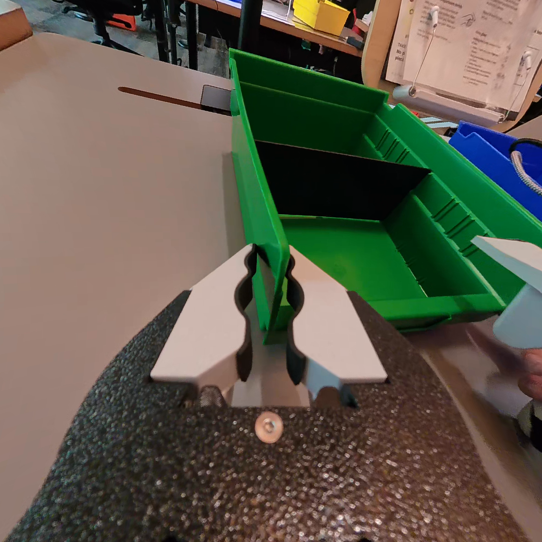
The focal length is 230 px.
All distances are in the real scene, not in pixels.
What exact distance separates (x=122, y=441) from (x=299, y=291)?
0.07 m

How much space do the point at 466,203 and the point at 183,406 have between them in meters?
0.27

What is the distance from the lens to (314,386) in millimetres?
71

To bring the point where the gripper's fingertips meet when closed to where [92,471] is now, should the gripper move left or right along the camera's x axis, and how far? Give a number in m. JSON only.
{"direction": "left", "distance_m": 0.036}

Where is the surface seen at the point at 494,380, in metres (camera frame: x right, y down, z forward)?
(0.198, 0.097, 0.201)

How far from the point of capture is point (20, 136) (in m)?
0.24

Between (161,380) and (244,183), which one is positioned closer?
(161,380)

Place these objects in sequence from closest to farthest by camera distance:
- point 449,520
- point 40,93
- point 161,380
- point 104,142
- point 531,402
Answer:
point 449,520 → point 161,380 → point 531,402 → point 104,142 → point 40,93

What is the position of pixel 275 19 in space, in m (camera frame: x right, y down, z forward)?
(0.020, -1.255, 1.133)

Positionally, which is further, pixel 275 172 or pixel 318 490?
pixel 275 172

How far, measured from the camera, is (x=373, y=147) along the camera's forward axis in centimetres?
30.7

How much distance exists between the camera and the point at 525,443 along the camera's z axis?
0.17 metres

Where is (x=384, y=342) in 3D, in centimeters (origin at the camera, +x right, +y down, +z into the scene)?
(3.7, 2.3, 7.4)

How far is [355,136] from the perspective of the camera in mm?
327

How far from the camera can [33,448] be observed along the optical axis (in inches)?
4.43

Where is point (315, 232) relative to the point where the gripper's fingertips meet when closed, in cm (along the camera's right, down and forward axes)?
(4.9, -2.8, 10.0)

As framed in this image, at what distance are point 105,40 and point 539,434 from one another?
288.0 centimetres

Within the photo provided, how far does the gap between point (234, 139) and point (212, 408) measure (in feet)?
0.90

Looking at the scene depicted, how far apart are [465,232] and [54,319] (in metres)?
0.33

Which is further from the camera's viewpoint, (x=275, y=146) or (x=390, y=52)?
(x=390, y=52)

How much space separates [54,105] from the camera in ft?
0.93

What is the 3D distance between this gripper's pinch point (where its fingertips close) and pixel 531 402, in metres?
0.23

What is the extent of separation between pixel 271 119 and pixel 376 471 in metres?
0.34

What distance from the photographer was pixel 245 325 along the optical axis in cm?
7.9

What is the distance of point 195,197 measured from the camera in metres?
0.25

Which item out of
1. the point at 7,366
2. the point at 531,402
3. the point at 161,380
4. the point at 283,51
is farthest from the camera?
the point at 283,51

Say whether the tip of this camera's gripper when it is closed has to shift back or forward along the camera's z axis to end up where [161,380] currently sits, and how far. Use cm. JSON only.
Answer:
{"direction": "back", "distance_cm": 8.9}
